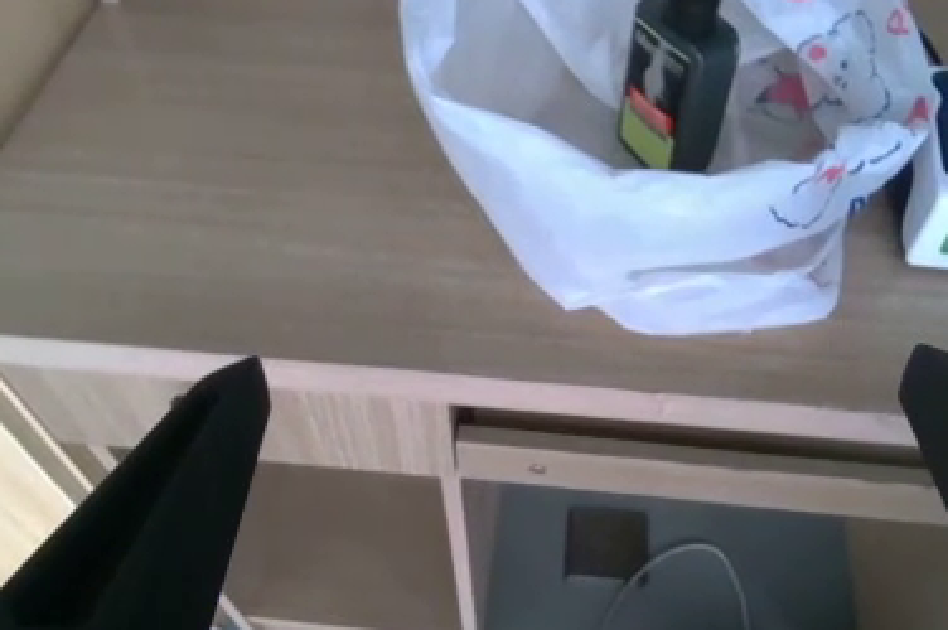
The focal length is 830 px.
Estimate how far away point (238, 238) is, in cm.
49.4
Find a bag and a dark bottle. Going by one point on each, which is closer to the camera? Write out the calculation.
Bag: pixel (697, 253), depth ≈ 40.2 cm
Dark bottle: pixel (687, 44), depth ≈ 44.6 cm
Compare the depths: 40.2 < 44.6
Answer: bag
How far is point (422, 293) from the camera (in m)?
0.471
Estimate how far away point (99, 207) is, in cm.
50.7
